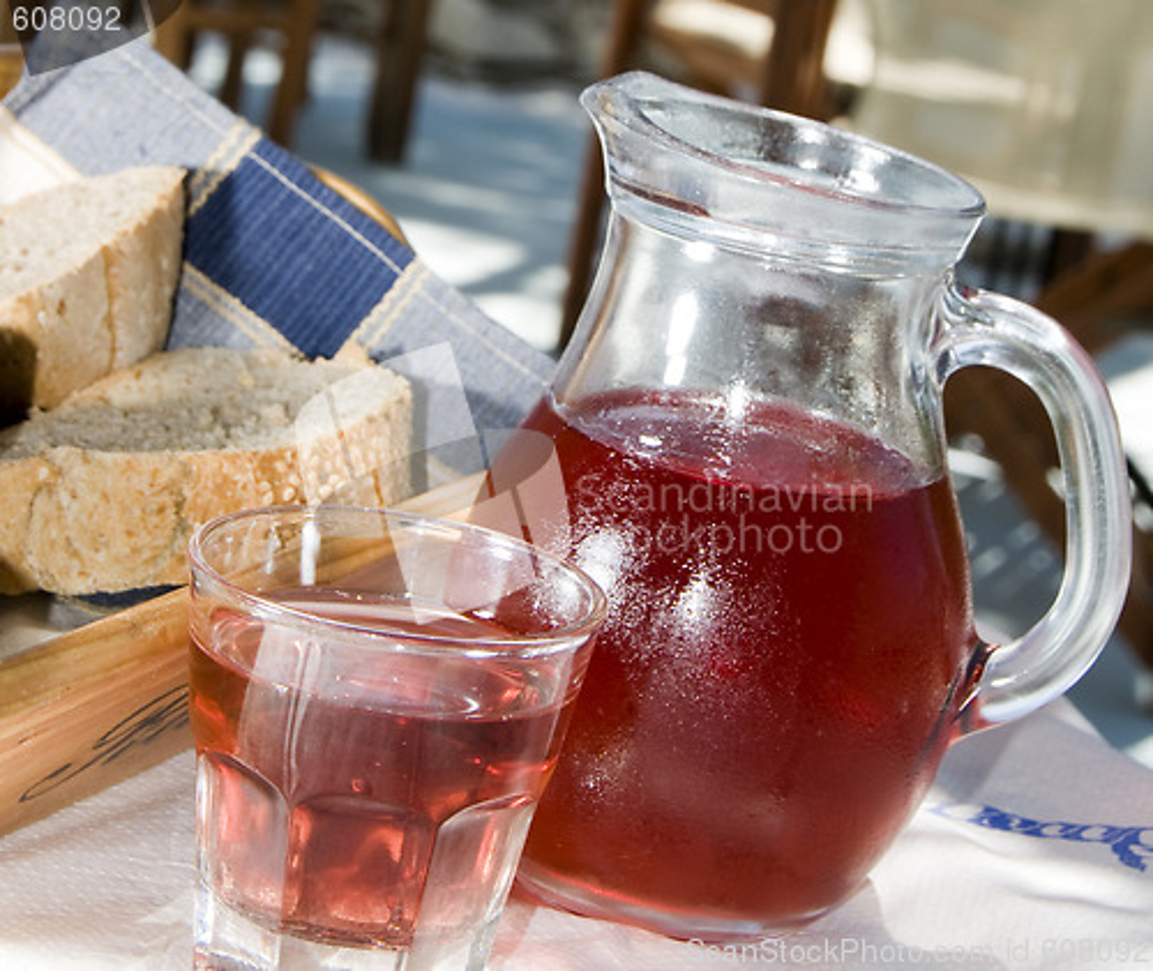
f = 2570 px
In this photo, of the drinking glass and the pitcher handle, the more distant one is the pitcher handle.
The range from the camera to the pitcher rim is 559mm.
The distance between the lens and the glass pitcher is 497mm.
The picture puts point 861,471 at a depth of 514mm.
